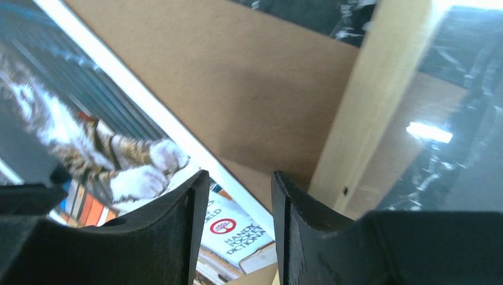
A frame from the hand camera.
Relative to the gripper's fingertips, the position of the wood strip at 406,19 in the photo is higher.
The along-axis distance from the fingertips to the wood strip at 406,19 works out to 0.013 m.
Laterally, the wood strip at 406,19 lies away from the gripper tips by 0.065 m to the right.
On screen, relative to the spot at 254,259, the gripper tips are higher.
